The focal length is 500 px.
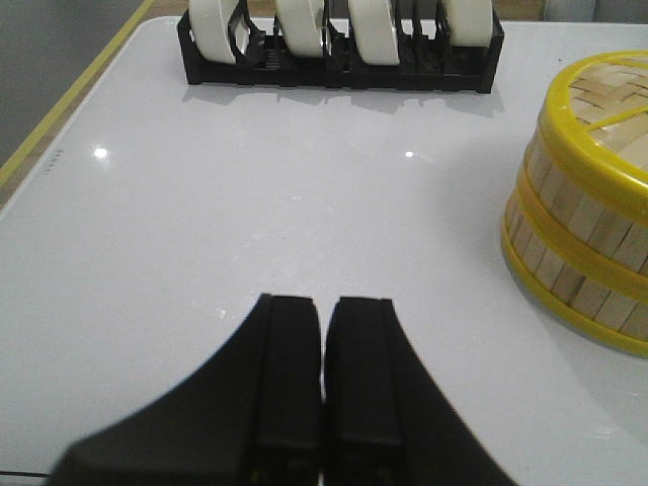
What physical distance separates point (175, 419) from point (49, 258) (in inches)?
17.33

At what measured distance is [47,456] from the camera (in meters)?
0.327

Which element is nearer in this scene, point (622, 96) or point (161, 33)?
point (622, 96)

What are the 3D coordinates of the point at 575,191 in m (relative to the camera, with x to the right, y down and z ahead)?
(0.173, -0.020, 0.344)

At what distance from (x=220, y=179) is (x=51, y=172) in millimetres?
183

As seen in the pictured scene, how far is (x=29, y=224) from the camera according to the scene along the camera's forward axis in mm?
480

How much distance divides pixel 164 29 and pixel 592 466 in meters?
0.781

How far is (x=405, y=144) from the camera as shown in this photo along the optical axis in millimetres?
574

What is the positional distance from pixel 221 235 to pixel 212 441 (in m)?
0.410

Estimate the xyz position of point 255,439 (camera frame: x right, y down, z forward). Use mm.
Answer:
(-10, 32, 73)

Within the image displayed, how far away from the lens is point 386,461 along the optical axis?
0.241 feet

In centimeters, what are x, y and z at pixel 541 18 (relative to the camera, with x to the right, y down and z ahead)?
(37.8, -35.2, 87.4)

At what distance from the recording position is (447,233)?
1.542 feet

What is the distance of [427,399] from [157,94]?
645 mm

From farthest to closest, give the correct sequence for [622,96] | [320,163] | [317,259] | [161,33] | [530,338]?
1. [161,33]
2. [320,163]
3. [317,259]
4. [530,338]
5. [622,96]

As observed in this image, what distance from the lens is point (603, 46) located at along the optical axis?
0.747m

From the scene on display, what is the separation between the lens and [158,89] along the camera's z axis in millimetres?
661

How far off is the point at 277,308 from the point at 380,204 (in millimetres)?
399

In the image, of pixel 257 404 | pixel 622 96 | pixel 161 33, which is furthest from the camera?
pixel 161 33

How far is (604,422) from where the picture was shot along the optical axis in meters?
0.341

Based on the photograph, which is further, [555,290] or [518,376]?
[555,290]

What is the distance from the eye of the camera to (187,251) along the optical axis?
1.487ft

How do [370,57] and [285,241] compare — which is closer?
[285,241]
